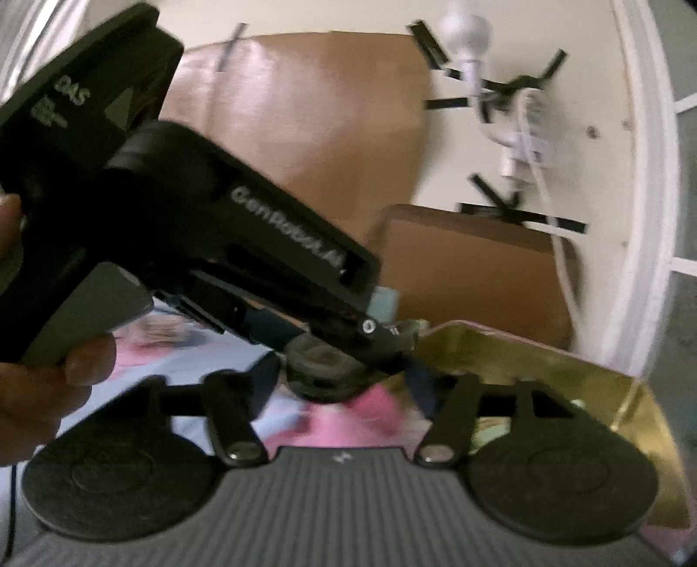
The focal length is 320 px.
- Assess if the dispenser seen at (318, 371) is at a larger distance from the camera than point (539, 163).
- no
- how much further back is the pink box seen at (545, 371) compared to point (76, 307)
Use centimetres.
- The camera's distance to the pink box seen at (545, 371) is greater than its distance to point (76, 307) by 29.7 centimeters.
- Am I right that point (138, 163) is closer to the camera than point (497, 114), or not?
- yes
